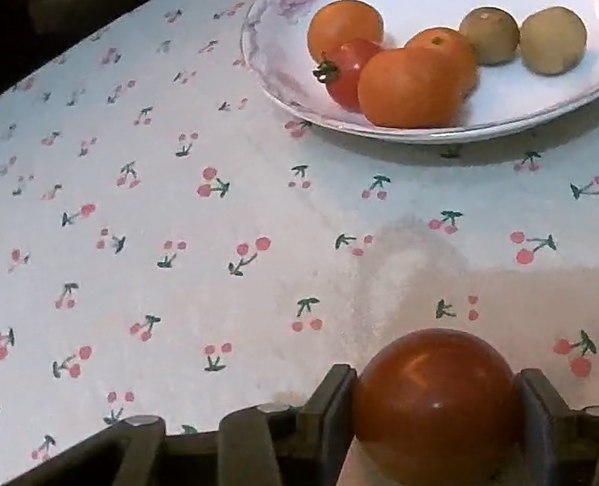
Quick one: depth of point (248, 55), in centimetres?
The z-distance from the camera to point (248, 55) is 23.7 centimetres.

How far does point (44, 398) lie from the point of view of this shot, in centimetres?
The depth of point (44, 398) is 20.2 centimetres.

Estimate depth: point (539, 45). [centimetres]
Point (539, 45) has a depth from the camera of 21.0 centimetres.

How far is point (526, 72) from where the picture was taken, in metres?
Point (526, 72) appears at a camera distance of 0.226 metres.

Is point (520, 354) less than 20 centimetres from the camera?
yes

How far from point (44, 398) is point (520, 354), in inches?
The actual distance between point (520, 354) and point (44, 398) is close to 6.5 inches.

